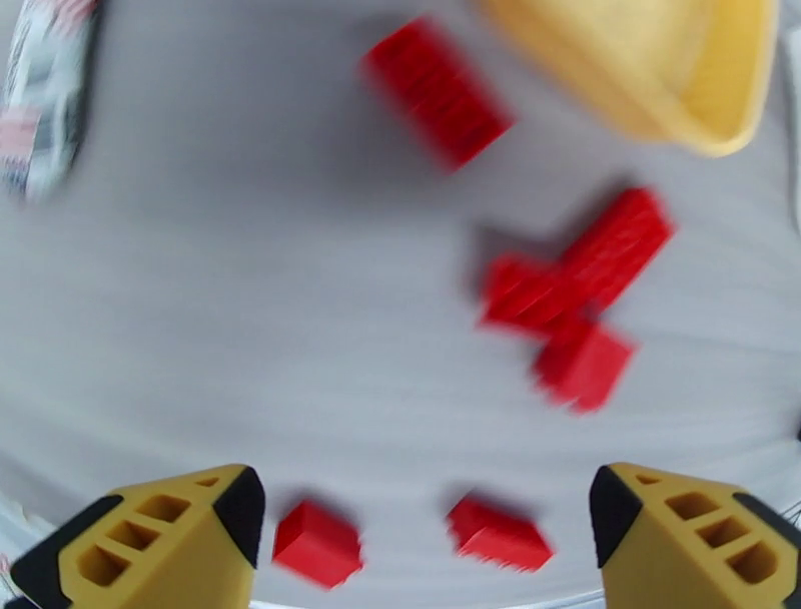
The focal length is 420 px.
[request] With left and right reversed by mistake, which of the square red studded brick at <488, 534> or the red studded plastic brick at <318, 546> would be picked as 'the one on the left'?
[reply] the square red studded brick
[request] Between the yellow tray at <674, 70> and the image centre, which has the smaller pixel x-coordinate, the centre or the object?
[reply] the centre
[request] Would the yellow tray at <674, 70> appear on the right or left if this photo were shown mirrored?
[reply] left
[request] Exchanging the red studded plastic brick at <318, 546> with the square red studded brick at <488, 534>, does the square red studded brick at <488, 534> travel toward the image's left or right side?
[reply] left
